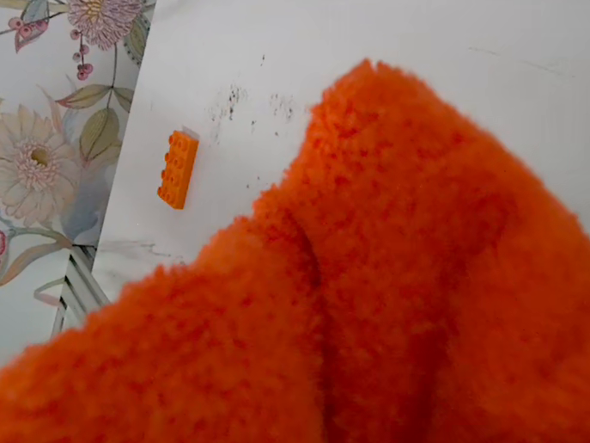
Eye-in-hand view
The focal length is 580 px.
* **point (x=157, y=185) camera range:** 584 millimetres
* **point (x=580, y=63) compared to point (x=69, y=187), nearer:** Point (x=580, y=63)
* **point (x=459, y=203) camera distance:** 82 millimetres
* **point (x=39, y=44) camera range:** 609 millimetres
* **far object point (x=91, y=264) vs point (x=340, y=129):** Point (x=91, y=264)
